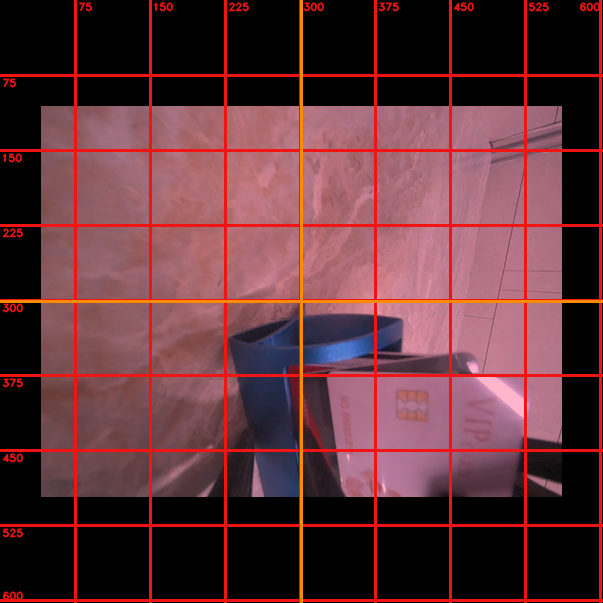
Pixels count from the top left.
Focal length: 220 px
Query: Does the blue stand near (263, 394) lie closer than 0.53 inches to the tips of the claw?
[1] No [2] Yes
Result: [1] No
